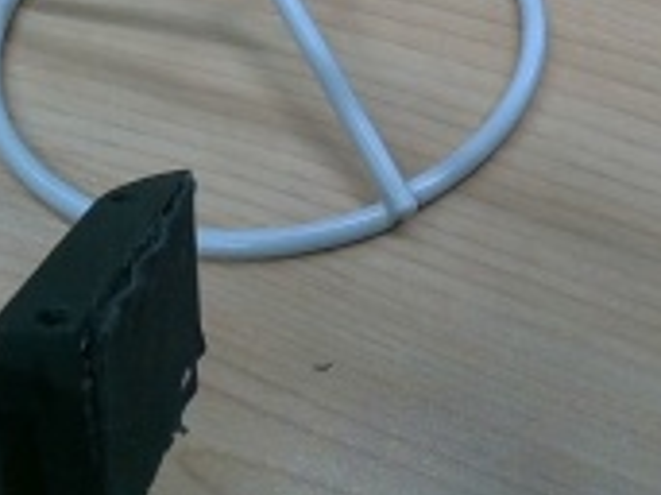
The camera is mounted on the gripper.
Of the pair the point at (x=71, y=75) and the point at (x=315, y=485), the one farther out is the point at (x=71, y=75).
Seen from the camera, the point at (x=446, y=299) lies at a depth of 6 inches.
From the look of it, the point at (x=632, y=388) is 6 inches from the camera.
The camera depth at the point at (x=558, y=203) is 7 inches.
A straight line from the point at (x=446, y=299) to the point at (x=461, y=29) would be 3 inches long.
The point at (x=628, y=175) sits 7 inches from the camera.
The z-distance from the camera to the point at (x=461, y=29) is 8 inches.
